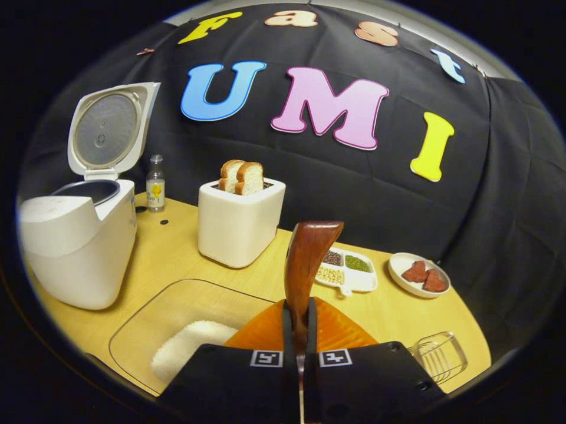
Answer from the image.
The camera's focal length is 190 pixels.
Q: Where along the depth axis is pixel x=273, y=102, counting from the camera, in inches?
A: 20.6 inches
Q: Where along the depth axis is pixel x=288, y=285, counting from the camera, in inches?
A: 4.3 inches
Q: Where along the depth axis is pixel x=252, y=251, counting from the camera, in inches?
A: 14.6 inches
